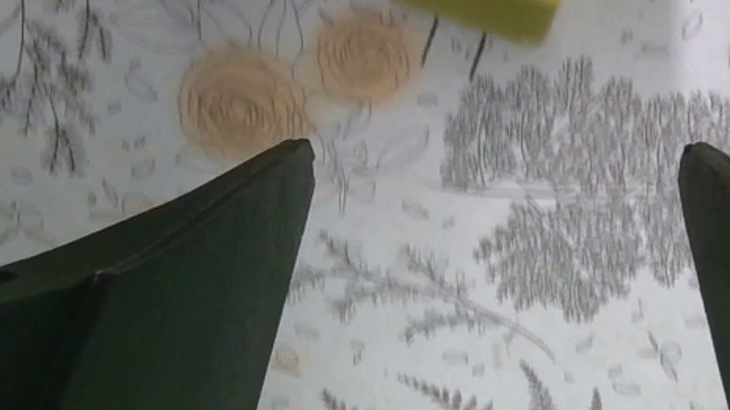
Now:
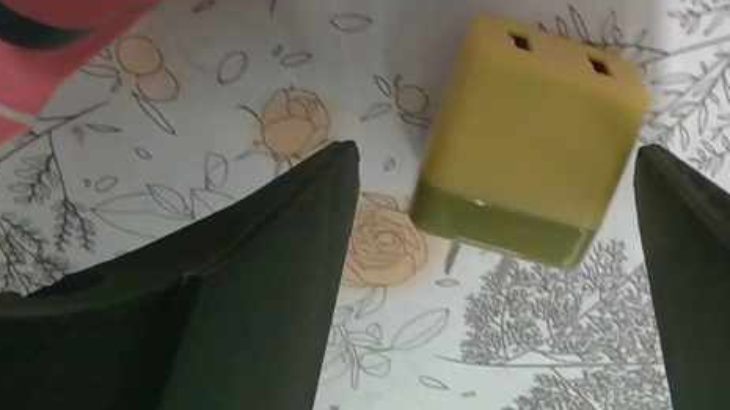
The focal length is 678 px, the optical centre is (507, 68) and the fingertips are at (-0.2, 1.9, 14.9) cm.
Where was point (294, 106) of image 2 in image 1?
out of view
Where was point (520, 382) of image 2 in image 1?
[497, 211]
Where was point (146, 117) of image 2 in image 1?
out of view
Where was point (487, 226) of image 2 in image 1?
[459, 2]
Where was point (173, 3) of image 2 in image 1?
out of view
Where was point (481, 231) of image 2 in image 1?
[453, 7]
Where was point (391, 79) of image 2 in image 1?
out of view
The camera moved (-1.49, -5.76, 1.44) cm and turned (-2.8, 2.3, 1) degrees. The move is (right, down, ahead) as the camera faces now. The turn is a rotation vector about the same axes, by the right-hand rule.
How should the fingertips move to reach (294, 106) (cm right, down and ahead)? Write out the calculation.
In image 1: out of view, so can't triangulate
Depth by eye ~ 16.1 cm
Right of the camera = (x - centre x) * depth / focal length = (294 - 507) * 16.1 / 678 = -5.1 cm
Down from the camera = (y - centre y) * depth / focal length = (106 - 68) * 16.1 / 678 = 0.9 cm
From the fingertips = (right, down, depth) - fingertips = (-5.1, 0.9, 16.1) - (-0.2, 1.9, 14.9) = (-4.9, -1.0, 1.2) cm
Is that point where the fingertips would close? maybe
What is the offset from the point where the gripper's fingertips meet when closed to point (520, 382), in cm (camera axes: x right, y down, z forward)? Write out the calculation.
In image 1: (497, 211)
Lens distortion: small
Corrected for the turn = (497, 211) rotated by (2.8, -2.3, -1) degrees = (472, 177)
Disparity in y = 177 - 382 = -205 px
Pixels from centre = 177 - 68 = 109 px
Depth = (focal length * move down - pixels from centre * move ahead) / disparity = (678 * (-5.76) - 109 * 1.44) / (-205) = (-3905.28 - 156.96) / (-205) = -4062.24 / (-205) = 19.8 cm
Right of the camera = (x - centre x) * depth / focal length = (520 - 507) * 19.8 / 678 = 0.4 cm
Down from the camera = (y - centre y) * depth / focal length = (382 - 68) * 19.8 / 678 = 9.2 cm
From the fingertips = (right, down, depth) - fingertips = (0.4, 9.2, 19.8) - (-0.2, 1.9, 14.9) = (0.6, 7.3, 4.9) cm
Is that point where the fingertips would close? no
